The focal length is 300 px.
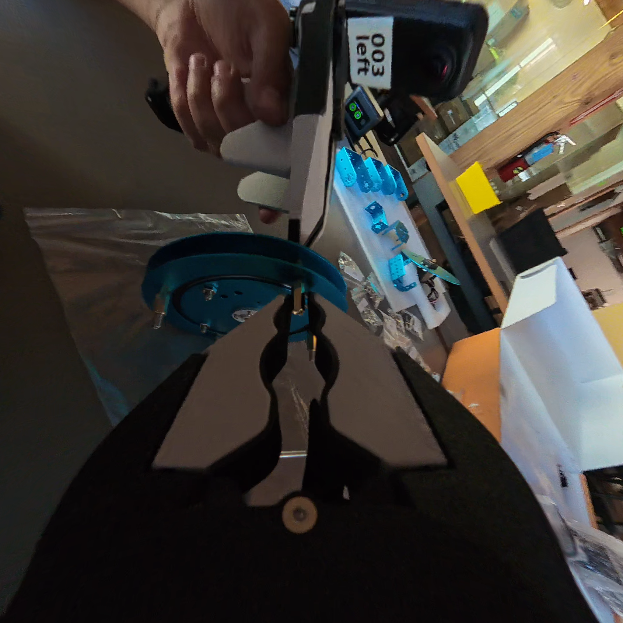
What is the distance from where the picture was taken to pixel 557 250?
6.533 ft

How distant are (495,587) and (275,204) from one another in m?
0.18

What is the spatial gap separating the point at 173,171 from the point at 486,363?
477 millimetres

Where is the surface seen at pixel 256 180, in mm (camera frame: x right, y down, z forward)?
(-37, -84, 195)

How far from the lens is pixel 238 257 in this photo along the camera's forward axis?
0.13 metres

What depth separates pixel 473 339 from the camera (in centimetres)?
55.2

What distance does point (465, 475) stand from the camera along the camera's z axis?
0.06 meters

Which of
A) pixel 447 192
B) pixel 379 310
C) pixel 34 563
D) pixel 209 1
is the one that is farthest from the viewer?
pixel 447 192

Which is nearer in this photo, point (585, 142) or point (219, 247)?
point (219, 247)

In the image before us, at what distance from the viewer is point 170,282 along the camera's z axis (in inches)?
5.76

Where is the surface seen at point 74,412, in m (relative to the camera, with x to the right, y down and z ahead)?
(-0.127, 0.054, 0.152)

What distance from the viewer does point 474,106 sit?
405.3 centimetres

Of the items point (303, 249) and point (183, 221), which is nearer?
point (303, 249)

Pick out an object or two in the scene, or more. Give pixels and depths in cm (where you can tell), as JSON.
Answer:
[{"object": "plastic bag", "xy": [110, 254], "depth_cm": 19.9}, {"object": "metal standoff", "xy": [297, 297]}]

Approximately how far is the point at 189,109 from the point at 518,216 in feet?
16.13

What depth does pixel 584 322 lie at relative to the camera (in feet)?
2.36

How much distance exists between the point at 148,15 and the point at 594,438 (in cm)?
91.7

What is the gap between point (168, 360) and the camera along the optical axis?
0.20m
